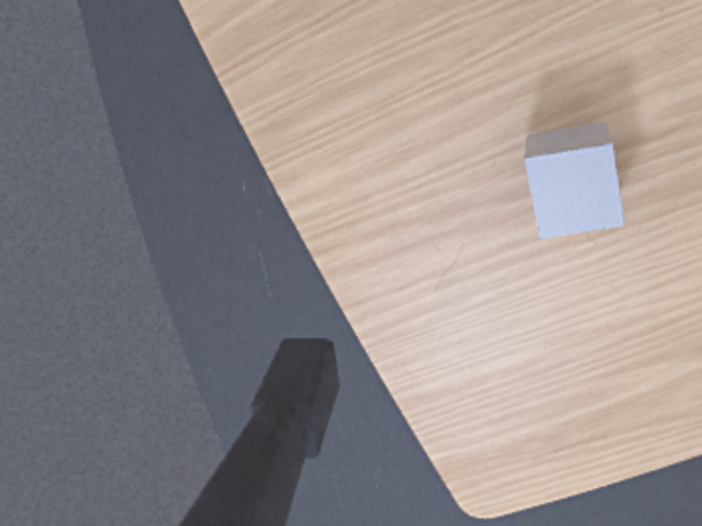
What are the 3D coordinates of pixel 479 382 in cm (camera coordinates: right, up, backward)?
(7.2, -6.8, -42.9)

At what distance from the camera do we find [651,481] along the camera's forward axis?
1.423ft

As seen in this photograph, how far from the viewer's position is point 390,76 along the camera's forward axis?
1.210 feet

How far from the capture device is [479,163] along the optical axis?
1.233 ft

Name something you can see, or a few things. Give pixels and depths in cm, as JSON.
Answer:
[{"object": "block", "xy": [574, 180], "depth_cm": 32.8}]

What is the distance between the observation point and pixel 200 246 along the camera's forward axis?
43.8 cm

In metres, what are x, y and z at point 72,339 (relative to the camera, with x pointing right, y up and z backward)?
(-0.670, -0.183, -1.764)

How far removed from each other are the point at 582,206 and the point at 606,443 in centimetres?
17.0

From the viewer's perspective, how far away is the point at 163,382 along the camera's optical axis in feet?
5.72

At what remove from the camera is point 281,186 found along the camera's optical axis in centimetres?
40.8

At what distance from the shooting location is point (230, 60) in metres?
0.39

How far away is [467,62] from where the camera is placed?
0.36 metres
